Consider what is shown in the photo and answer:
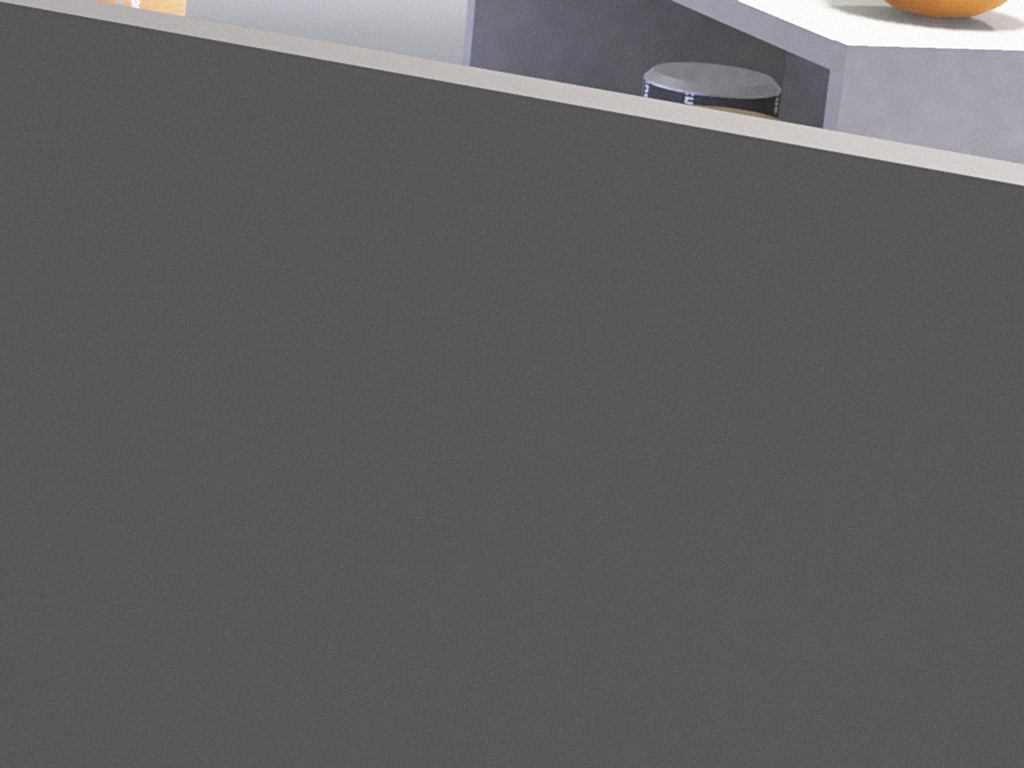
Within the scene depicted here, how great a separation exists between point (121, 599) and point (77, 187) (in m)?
0.094

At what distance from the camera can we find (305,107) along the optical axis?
58.1 cm

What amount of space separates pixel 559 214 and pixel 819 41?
19.68 inches

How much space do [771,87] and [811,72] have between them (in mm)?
109

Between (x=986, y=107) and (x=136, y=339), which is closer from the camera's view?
(x=136, y=339)

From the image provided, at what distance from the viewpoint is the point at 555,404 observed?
1.870ft

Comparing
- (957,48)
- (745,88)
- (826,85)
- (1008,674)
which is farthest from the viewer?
(826,85)

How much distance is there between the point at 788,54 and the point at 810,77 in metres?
0.029

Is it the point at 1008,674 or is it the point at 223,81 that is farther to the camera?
the point at 223,81

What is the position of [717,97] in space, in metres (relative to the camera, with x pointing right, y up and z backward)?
(0.096, 0.134, -1.306)

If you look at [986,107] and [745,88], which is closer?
[986,107]

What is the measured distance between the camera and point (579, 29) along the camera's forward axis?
1408mm

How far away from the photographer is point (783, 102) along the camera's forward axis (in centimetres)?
145.7

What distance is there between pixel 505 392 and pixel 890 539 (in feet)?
0.283

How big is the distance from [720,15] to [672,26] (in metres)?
0.307

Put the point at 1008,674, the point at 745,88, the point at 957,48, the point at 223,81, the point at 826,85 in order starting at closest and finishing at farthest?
the point at 1008,674 < the point at 223,81 < the point at 957,48 < the point at 745,88 < the point at 826,85

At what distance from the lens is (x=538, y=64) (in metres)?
1.406

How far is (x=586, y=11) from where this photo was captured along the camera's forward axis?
4.615 ft

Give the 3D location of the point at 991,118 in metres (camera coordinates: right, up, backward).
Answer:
(0.180, 0.100, -1.048)

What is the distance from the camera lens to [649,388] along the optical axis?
1.837 feet

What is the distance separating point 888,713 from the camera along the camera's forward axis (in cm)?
55.2

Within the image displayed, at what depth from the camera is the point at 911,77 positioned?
103.1cm

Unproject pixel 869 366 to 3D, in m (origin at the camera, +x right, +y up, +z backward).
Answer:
(0.069, 0.003, -0.538)
